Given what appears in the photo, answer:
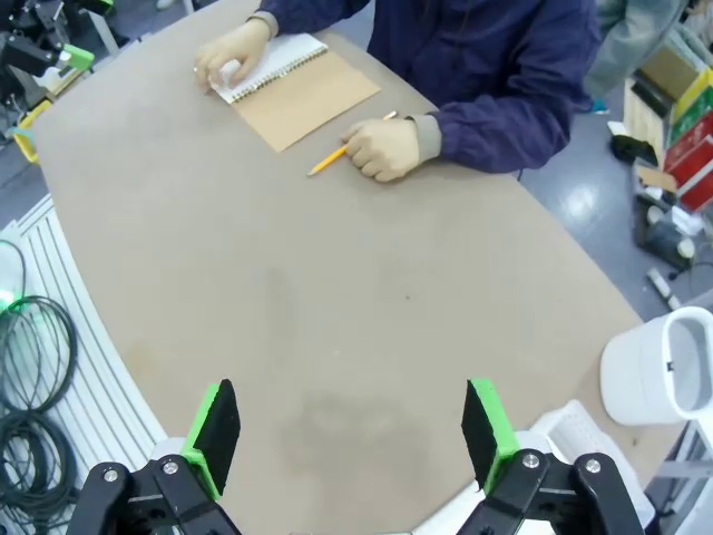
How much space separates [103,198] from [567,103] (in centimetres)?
73.4

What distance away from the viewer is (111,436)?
55.1 cm

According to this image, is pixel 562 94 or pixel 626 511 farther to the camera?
pixel 562 94

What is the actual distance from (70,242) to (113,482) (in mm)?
587

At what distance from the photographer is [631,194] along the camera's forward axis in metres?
1.662

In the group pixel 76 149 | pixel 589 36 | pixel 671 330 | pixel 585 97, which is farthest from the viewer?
pixel 76 149

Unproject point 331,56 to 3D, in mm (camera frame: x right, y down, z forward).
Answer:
(-45, -393, 647)

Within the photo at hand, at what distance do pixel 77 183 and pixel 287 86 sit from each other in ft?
1.286

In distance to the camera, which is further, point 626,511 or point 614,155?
point 614,155

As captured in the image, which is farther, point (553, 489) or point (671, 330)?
point (671, 330)

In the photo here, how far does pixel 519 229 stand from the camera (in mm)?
542

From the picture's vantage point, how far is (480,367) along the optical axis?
47.6 cm

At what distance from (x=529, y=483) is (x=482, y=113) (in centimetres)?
54.0

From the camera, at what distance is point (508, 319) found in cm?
49.7

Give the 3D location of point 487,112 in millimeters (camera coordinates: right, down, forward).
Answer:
(186, -235, 525)

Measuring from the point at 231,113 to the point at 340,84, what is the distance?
0.611 ft

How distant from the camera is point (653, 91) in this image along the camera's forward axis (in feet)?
6.362

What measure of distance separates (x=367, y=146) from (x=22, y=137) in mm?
1955

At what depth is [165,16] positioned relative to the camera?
1975mm

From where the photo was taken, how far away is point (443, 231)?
1.759ft

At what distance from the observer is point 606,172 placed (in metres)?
1.695

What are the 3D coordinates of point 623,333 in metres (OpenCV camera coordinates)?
(0.366, 0.078, 0.468)

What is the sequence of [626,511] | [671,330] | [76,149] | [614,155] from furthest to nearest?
[614,155]
[76,149]
[671,330]
[626,511]
